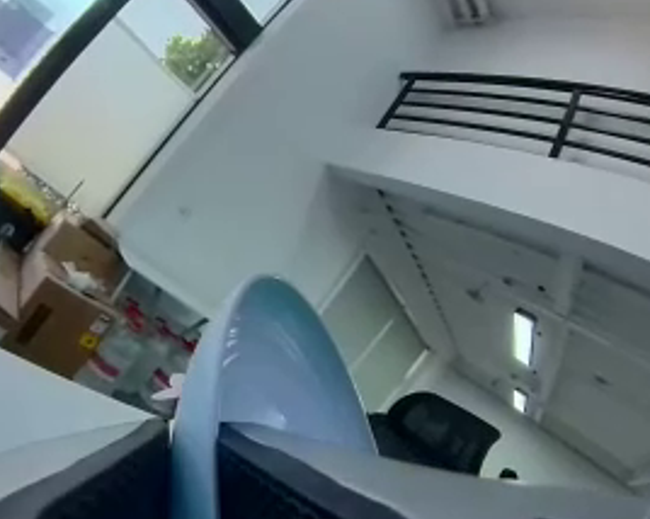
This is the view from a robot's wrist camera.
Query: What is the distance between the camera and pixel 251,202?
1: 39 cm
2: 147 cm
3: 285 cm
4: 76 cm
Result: 3
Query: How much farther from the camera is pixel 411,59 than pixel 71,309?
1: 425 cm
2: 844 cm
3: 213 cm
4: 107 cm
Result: 3
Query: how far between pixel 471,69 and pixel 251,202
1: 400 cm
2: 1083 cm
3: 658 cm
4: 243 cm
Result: 4
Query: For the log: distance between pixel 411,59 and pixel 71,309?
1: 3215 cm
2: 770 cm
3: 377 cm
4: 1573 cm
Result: 3
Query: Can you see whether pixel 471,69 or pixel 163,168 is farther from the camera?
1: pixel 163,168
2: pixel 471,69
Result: 2
